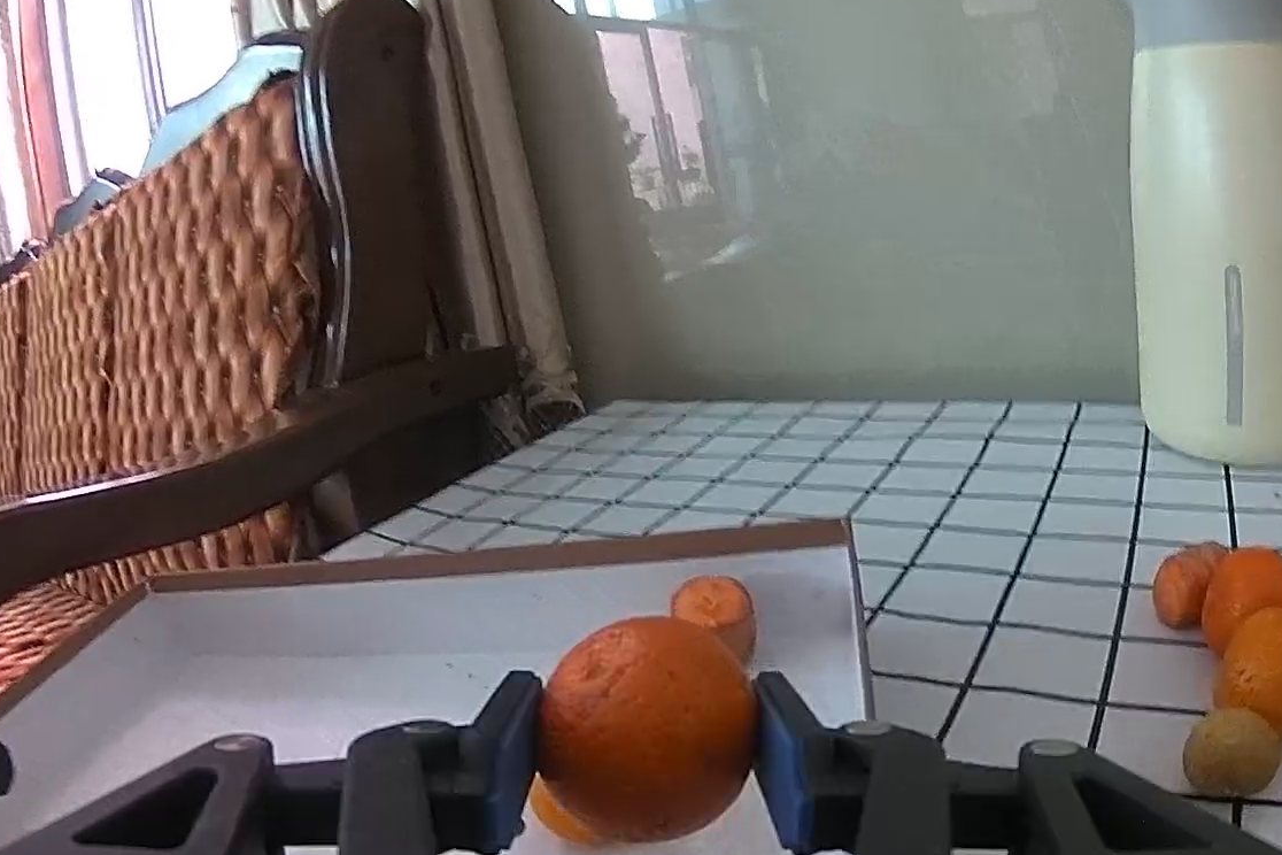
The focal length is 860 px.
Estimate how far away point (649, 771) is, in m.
0.114
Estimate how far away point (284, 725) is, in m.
0.310
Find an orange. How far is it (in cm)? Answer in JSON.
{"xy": [648, 726], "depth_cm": 11.5}
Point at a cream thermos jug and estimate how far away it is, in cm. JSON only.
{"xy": [1243, 215], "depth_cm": 32.1}
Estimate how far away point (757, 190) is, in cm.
61.7
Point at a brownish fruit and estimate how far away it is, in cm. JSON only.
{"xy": [1233, 754], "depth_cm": 17.6}
